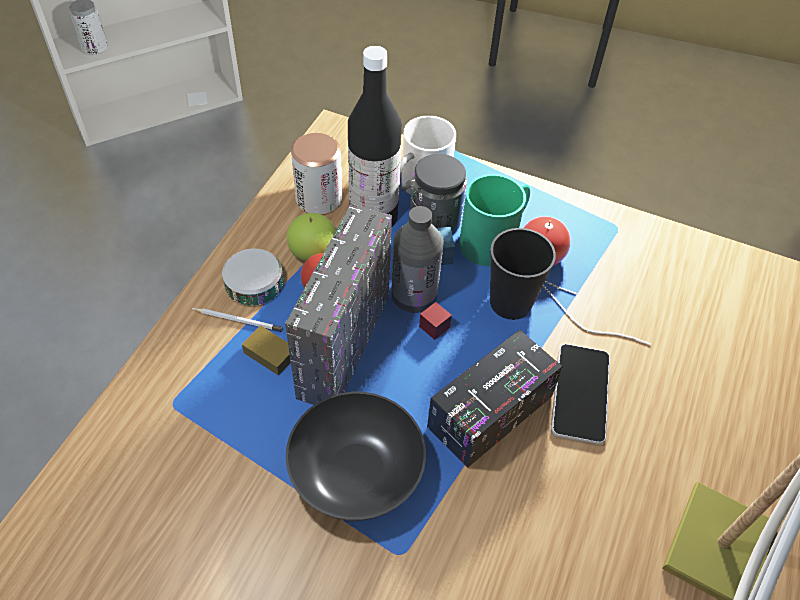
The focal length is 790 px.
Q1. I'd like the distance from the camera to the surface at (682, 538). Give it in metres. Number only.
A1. 0.933

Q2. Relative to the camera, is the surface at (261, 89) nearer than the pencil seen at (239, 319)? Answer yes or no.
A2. No.

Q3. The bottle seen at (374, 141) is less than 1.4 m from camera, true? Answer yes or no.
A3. Yes.

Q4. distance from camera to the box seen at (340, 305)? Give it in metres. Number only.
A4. 0.926

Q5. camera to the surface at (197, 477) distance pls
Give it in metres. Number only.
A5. 0.975

